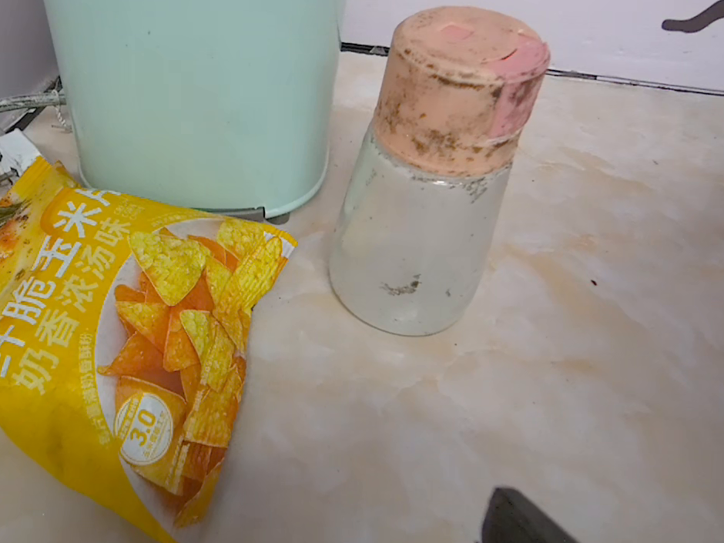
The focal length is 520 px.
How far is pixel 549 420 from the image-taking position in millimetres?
225

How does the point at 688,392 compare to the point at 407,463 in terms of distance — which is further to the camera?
the point at 688,392

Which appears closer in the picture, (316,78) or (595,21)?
(316,78)

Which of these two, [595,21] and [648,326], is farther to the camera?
[595,21]

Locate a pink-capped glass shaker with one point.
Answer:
[430,189]

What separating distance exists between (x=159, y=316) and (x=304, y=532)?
0.271ft

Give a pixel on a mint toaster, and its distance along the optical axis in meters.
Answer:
[182, 12], 0.172 meters

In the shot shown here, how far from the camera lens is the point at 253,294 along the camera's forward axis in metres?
0.216

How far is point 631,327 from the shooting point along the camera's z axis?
0.264 meters

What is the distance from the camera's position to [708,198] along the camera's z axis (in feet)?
1.108

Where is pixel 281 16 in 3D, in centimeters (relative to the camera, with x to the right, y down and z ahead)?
(-3.0, -8.9, 18.5)

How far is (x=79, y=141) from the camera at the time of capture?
0.704 feet

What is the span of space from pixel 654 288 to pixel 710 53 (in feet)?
0.821

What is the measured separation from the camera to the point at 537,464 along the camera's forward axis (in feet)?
0.697

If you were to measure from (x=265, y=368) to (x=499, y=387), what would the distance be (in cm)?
9.2

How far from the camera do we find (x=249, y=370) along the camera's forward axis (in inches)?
8.16

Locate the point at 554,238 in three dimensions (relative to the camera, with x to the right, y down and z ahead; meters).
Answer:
(0.090, -0.017, 0.293)

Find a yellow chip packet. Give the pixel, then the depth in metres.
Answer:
[88, 343], 0.156 metres

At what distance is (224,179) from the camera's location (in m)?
0.224

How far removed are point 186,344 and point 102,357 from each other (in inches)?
1.18
